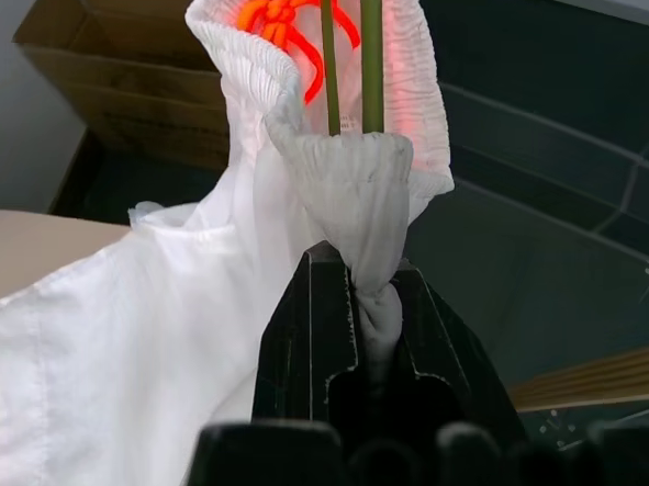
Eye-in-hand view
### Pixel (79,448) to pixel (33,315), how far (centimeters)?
It comes to 9.0 cm.

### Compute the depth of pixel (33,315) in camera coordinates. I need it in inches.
Roughly 10.7 in.

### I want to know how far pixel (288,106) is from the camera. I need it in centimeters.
Its depth is about 9.3 cm.

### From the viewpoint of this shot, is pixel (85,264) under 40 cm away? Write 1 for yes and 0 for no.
1

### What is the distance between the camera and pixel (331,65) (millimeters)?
Approximately 129 mm.

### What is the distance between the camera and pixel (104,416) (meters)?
Depth: 0.247 m.

